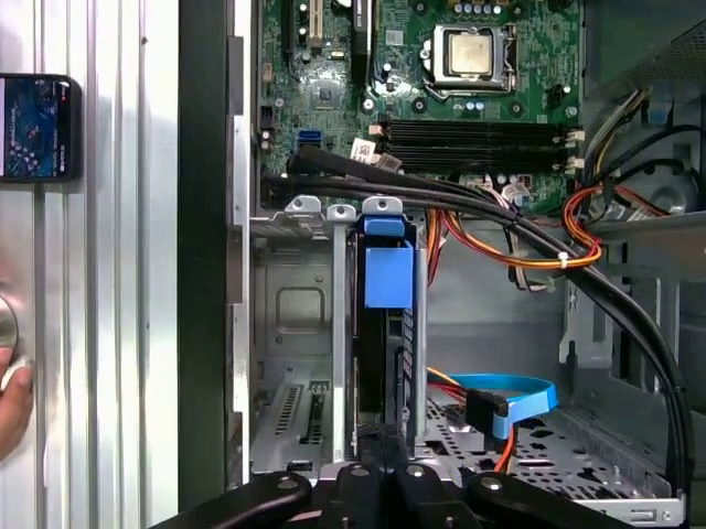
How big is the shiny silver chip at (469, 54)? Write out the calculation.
Real size ≈ 3.4 cm
Opposite edges: (448, 54), (492, 54)
Size in pixels = 492 - 448 = 44 px
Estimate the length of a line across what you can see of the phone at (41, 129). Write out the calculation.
Real size ≈ 8.0 cm
Opposite edges: (41, 74), (41, 182)
Size in pixels = 182 - 74 = 108 px
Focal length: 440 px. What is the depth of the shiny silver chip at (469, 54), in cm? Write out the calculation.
Distance = focal length × real size / size in pixels = 440 × 3.4 / 44 = 34.0 cm
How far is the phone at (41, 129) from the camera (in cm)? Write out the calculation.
Distance = focal length × real size / size in pixels = 440 × 8.0 / 108 = 32.6 cm
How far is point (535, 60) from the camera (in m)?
0.333
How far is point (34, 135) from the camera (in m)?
0.322
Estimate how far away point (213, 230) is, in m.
0.170
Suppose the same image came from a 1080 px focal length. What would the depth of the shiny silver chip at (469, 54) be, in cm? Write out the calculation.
Distance = focal length × real size / size in pixels = 1080 × 3.4 / 44 = 83.5 cm
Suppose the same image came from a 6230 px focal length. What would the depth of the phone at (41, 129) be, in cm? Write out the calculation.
Distance = focal length × real size / size in pixels = 6230 × 8.0 / 108 = 461.5 cm
